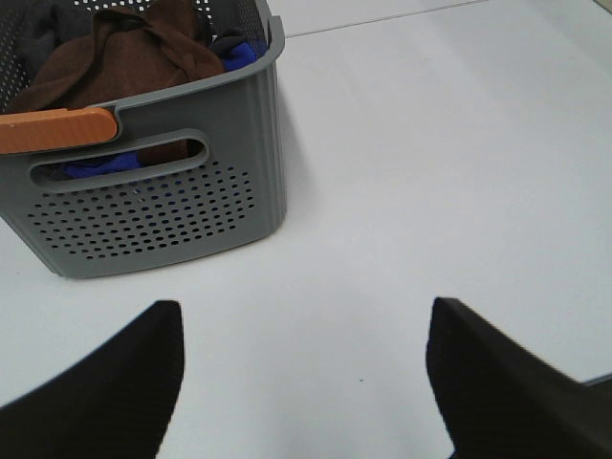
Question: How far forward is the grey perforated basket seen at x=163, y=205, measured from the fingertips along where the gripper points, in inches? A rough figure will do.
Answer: Still 10 inches.

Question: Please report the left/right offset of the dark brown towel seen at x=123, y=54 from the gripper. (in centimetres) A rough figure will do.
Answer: Probably 17 centimetres left.

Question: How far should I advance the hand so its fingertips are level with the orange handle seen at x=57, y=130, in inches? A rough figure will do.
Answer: Approx. 7 inches.

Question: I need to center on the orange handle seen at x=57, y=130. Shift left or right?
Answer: Easy: left.

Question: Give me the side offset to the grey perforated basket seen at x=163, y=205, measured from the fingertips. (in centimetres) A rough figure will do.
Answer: My estimate is 11 centimetres left.

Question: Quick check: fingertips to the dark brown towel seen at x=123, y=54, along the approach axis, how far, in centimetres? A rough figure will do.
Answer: Approximately 40 centimetres.

